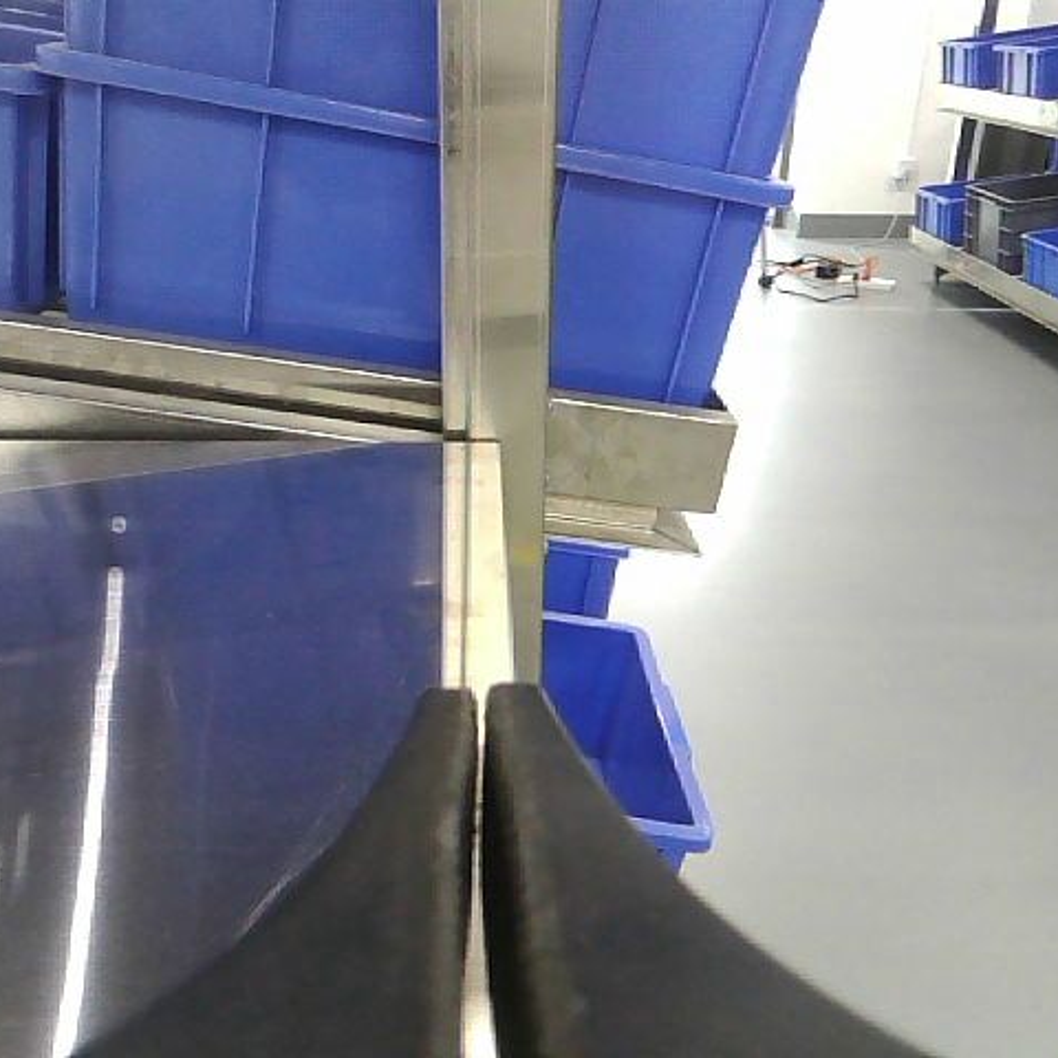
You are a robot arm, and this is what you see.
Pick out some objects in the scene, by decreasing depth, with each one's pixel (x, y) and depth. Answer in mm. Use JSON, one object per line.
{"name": "blue plastic bin", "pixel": [578, 576], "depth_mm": 1437}
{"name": "blue plastic bin", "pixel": [602, 679], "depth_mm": 1291}
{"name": "large blue storage bin", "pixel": [197, 203], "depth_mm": 701}
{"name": "blue plastic bin", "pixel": [258, 177], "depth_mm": 694}
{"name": "large blue storage bin", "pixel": [673, 115], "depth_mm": 690}

